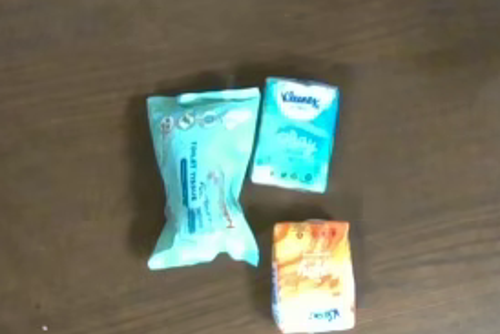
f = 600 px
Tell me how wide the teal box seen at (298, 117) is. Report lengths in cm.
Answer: About 5 centimeters across.
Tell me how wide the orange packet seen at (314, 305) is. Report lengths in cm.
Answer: About 6 centimeters across.
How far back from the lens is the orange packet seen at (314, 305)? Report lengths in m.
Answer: I'd say 0.40 meters.
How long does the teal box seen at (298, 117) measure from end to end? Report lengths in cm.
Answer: Roughly 7 centimeters.
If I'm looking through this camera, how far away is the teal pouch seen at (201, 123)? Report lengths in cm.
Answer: 39 centimeters.
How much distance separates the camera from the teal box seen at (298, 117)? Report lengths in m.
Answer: Looks like 0.41 meters.
